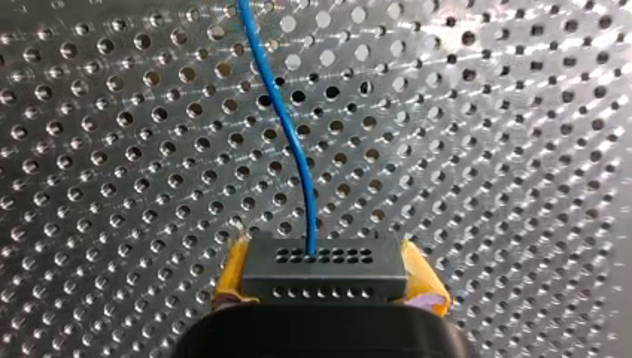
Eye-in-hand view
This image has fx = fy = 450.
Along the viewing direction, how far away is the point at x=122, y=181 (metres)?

0.269 m.

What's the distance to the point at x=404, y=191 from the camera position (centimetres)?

28.3 cm.

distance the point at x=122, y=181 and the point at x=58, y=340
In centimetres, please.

12.5 cm.

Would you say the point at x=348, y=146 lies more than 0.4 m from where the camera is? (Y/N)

N.

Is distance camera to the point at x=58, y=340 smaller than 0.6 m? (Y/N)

Y.

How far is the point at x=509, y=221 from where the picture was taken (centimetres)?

29.4 cm.

